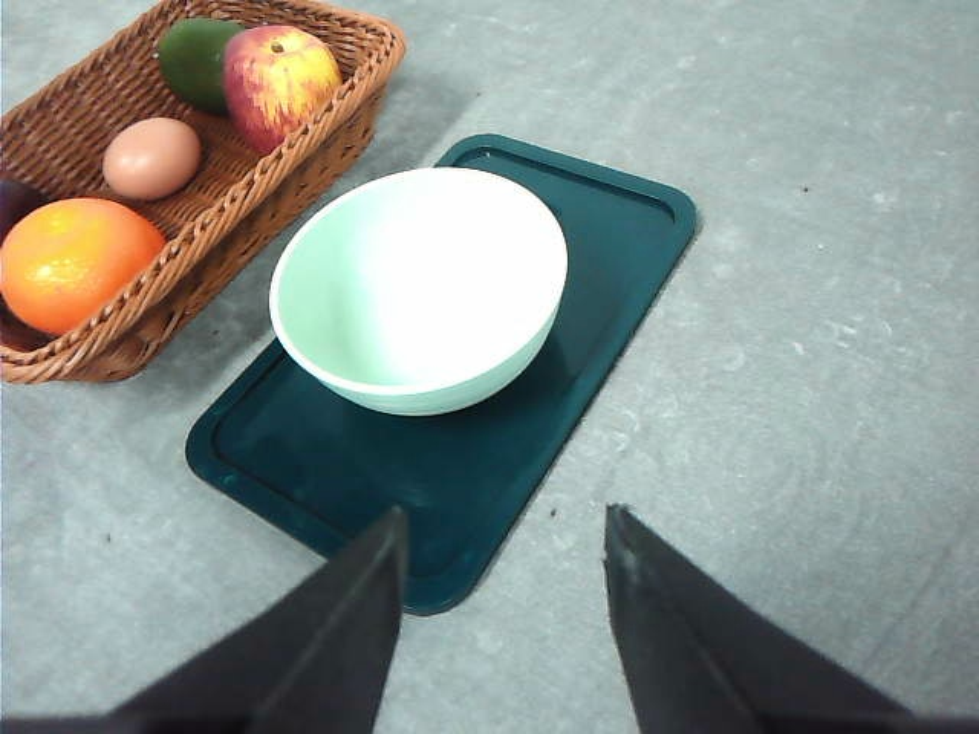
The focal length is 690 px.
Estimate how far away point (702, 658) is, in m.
0.077
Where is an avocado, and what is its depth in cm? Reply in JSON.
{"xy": [191, 46], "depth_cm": 43.4}
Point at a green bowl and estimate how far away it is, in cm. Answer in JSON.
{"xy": [419, 286], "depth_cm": 35.8}
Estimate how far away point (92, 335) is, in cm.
30.9
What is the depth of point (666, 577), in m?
0.096
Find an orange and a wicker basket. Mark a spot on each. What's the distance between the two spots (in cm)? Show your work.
Orange: pixel (72, 253), depth: about 33.3 cm
Wicker basket: pixel (242, 198), depth: about 35.3 cm
Offset across the image: about 8.0 cm
Depth offset = 35.3 - 33.3 = 2.0 cm
Straight-line distance = sqrt(offset across the image^2 + depth offset^2) = sqrt(8.0^2 + 2.0^2) = 8.2 cm
